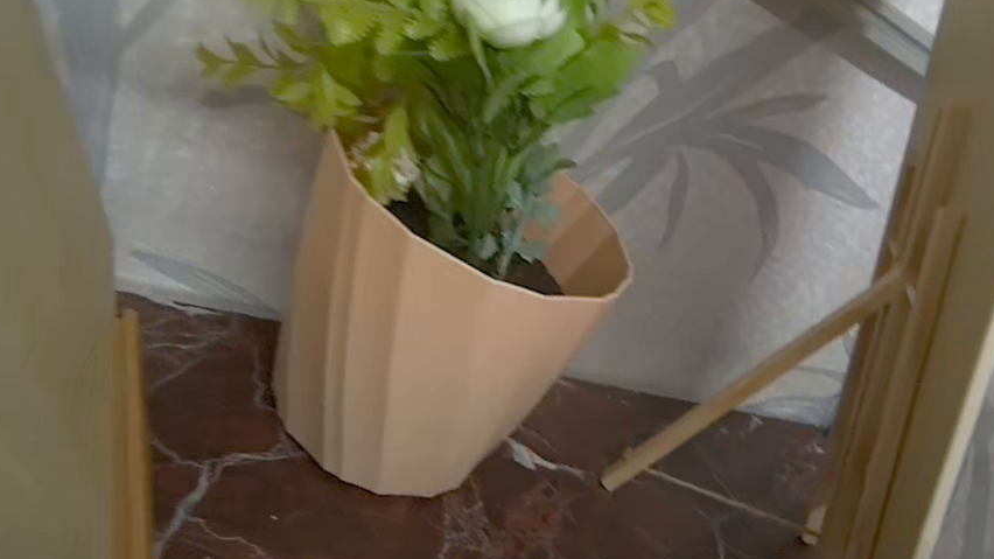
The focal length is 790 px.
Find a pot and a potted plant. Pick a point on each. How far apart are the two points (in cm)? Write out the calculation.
Pot: at (419, 355), depth ≈ 42.9 cm
Potted plant: at (449, 39), depth ≈ 35.7 cm
Offset across the image ≈ 14.4 cm
Depth offset = 42.9 − 35.7 = 7.2 cm
Distance = √(offset across the image² + depth offset²) = √(14.4² + 7.2²) = 16.1 cm
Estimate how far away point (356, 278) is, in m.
0.42
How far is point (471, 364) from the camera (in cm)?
43.4
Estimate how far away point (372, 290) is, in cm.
41.6
